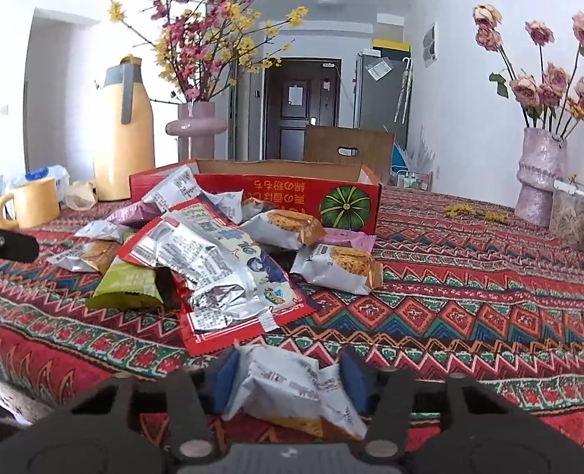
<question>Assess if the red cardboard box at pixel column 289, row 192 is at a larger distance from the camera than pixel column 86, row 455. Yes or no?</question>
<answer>yes</answer>
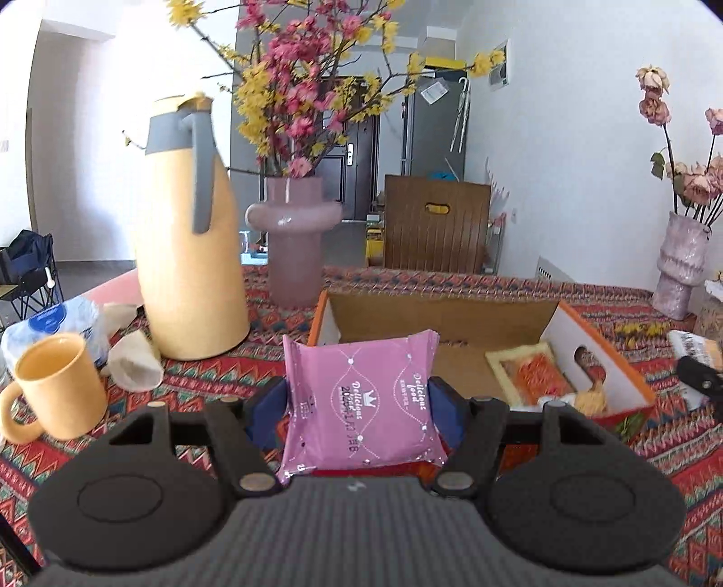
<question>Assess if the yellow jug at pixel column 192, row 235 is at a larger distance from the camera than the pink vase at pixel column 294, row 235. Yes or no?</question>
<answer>no</answer>
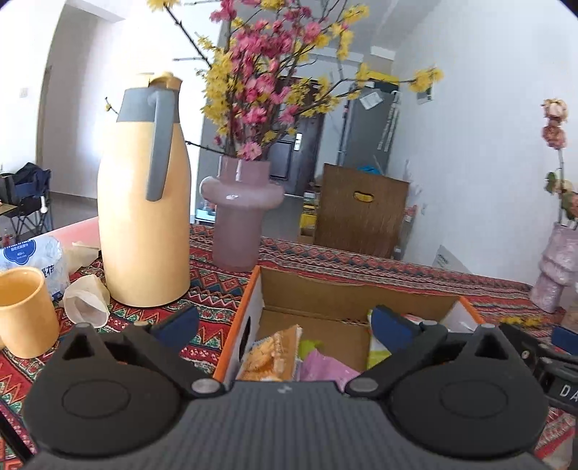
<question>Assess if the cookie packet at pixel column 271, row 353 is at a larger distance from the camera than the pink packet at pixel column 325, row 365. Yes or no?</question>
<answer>no</answer>
